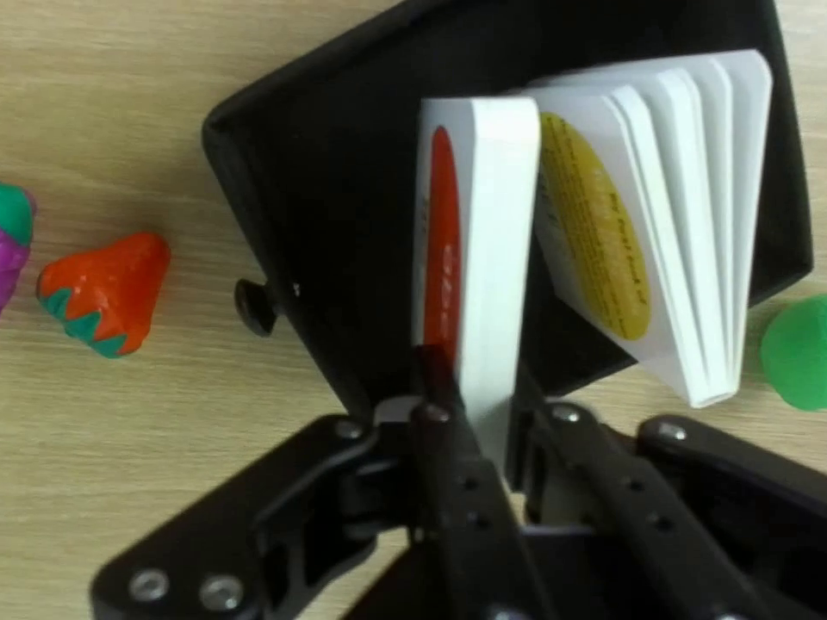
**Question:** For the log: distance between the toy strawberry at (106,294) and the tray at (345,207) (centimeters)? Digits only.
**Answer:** 9.9

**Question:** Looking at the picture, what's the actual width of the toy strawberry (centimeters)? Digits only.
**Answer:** 4.2

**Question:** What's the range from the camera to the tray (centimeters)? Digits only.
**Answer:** 26.3

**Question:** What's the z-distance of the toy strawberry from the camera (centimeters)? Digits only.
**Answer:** 23.1

